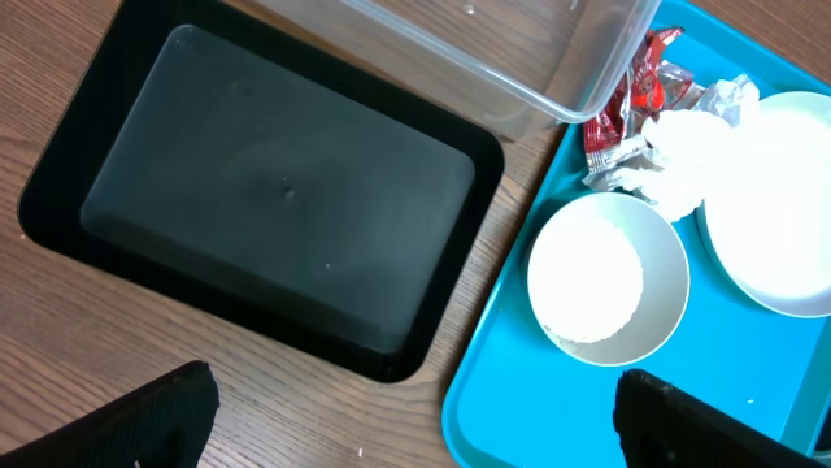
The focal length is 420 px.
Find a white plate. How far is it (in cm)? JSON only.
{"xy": [766, 209], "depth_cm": 36.0}
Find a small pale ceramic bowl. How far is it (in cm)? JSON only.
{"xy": [644, 333], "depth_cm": 31.0}
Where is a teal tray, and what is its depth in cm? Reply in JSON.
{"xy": [743, 356], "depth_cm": 35.4}
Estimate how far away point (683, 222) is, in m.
0.350
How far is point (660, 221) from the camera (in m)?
0.301
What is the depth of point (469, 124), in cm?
29.7
